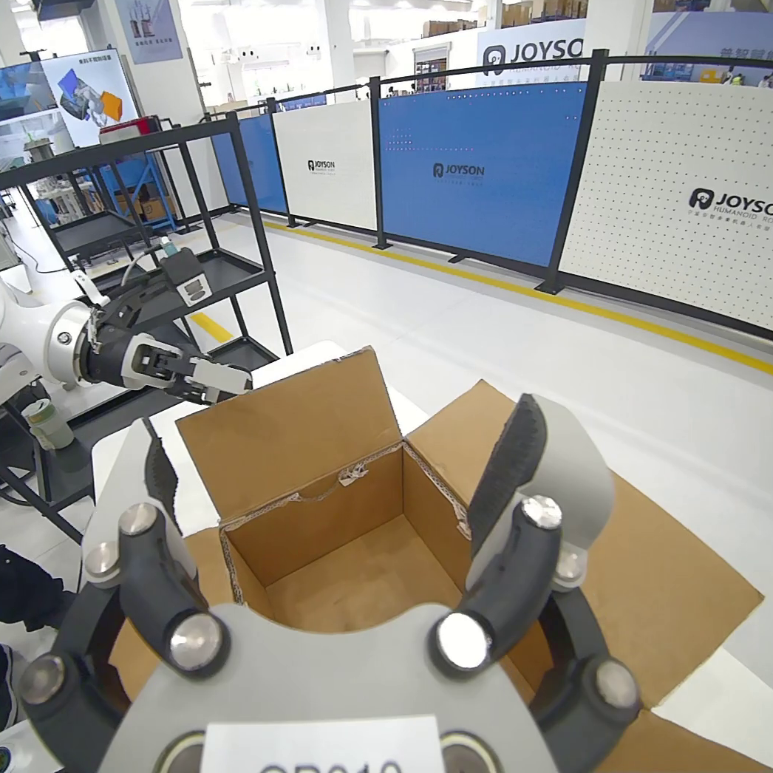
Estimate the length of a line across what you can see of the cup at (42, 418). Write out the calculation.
True size ≈ 13.9 cm
Edges: (31, 403), (64, 448)
Apparent size = √((64 − 31)² + (448 − 403)²) = 56 px
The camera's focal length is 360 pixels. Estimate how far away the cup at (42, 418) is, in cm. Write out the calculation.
Depth = focal length × true size ÷ apparent size = 360 × 13.9 ÷ 56 = 89.4 cm
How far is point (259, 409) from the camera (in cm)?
40.0
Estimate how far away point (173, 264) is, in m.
0.360
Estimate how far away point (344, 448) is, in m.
0.426
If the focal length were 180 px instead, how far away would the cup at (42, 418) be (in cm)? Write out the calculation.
Depth = focal length × true size ÷ apparent size = 180 × 13.9 ÷ 56 = 44.7 cm
